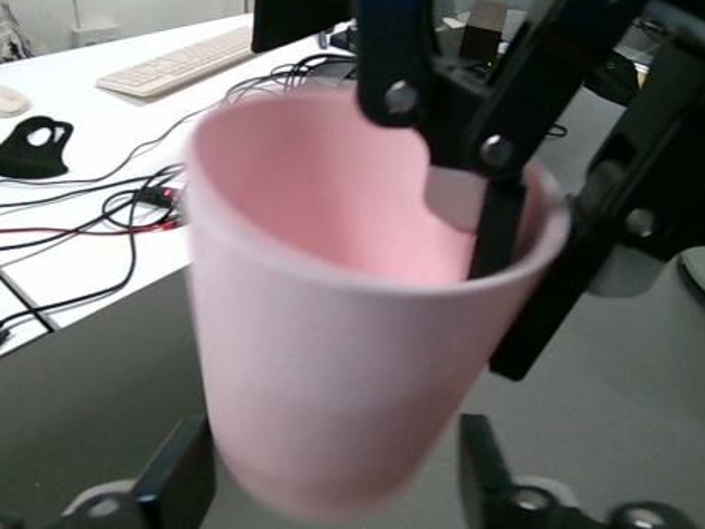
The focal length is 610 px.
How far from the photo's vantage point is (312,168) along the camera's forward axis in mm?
145

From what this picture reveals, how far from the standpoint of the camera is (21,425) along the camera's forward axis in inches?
21.93

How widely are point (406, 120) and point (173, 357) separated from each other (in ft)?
1.880

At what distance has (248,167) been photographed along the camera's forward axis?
13.6cm

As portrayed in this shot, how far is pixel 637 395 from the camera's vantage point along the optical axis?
0.649m

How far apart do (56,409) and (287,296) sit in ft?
1.857

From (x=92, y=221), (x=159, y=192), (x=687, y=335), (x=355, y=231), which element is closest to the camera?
(x=355, y=231)

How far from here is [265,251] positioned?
0.089 m

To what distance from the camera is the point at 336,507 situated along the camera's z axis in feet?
0.415

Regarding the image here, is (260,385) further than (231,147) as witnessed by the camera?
No

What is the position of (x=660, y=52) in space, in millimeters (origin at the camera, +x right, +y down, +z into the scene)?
(63, -44, 119)

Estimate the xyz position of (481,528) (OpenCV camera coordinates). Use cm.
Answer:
(2.5, 5.0, 11.6)

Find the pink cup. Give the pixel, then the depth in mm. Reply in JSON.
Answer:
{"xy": [340, 311], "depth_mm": 89}

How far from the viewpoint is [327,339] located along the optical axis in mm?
93

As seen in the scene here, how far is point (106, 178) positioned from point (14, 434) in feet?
1.414

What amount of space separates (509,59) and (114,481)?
0.528 meters

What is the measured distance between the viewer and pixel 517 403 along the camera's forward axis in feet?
2.054

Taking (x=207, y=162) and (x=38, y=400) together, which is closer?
(x=207, y=162)
